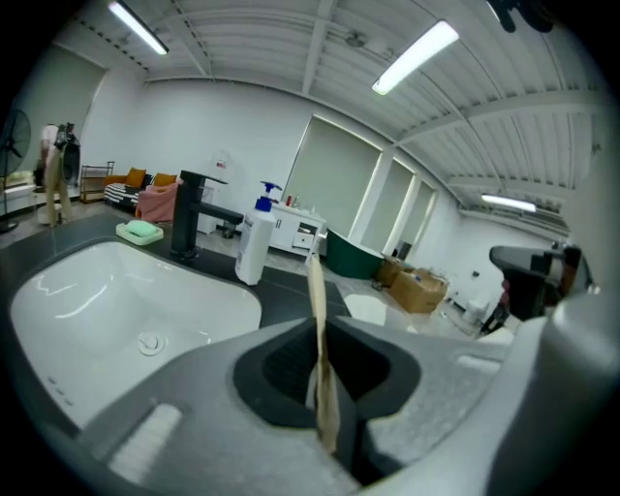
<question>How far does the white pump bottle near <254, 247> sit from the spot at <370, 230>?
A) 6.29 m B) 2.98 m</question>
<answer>B) 2.98 m</answer>
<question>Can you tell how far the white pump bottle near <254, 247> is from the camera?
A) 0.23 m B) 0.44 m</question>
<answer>A) 0.23 m</answer>
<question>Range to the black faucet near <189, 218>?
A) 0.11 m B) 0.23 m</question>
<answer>B) 0.23 m</answer>
